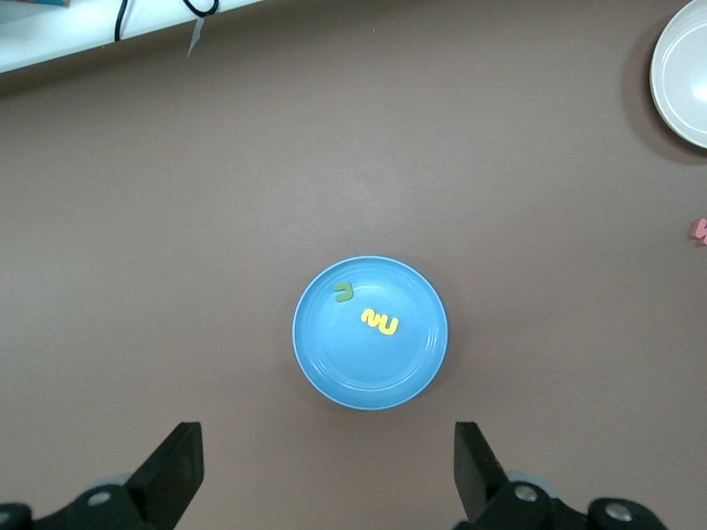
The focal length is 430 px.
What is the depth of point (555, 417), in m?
0.56
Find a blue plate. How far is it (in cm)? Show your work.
Location: (369, 326)
Edge pixels: (293, 332), (446, 332)
Size in the image = 446 - 293 = 153 px
Physical size ≈ 19.5 cm
Depth = focal length * physical size / size in the image = 430 * 19.5 / 153 = 54.8 cm
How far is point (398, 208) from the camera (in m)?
0.56
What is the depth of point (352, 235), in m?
0.56
